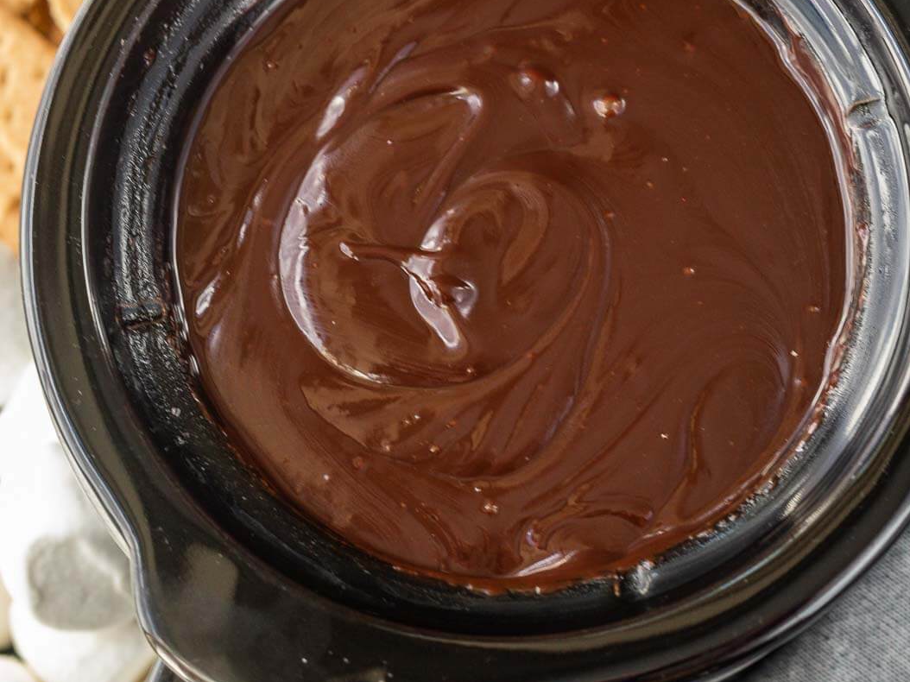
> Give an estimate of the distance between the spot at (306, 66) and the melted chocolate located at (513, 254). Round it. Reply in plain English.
Straight line: 5 cm.
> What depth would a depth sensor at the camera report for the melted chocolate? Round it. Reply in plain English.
Maybe 35 cm.
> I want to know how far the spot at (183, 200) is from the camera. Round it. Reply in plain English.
Around 36 cm.
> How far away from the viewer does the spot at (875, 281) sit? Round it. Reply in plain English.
It's about 35 cm away.
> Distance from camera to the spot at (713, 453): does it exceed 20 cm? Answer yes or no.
Yes.
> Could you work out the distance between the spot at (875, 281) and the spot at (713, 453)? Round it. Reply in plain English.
Approximately 4 cm.
